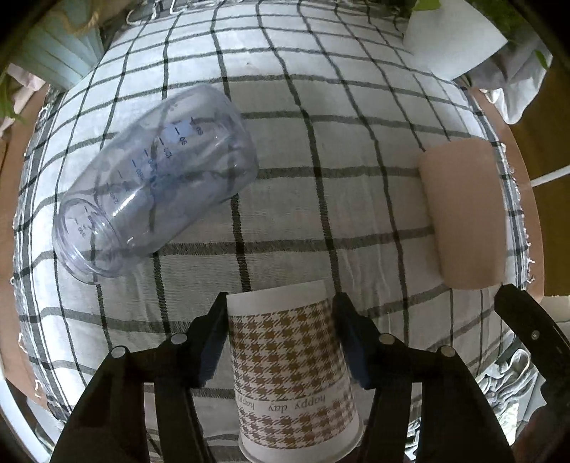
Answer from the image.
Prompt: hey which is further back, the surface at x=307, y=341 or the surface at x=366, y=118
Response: the surface at x=366, y=118

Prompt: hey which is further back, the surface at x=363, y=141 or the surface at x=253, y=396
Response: the surface at x=363, y=141

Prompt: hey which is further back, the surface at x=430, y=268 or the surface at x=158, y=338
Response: the surface at x=430, y=268

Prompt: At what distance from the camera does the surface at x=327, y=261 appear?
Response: 140 mm

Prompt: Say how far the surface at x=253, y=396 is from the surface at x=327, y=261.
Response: 93 mm

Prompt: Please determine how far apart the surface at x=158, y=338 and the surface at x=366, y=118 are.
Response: 236 mm

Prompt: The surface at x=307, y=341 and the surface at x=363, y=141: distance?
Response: 150 mm

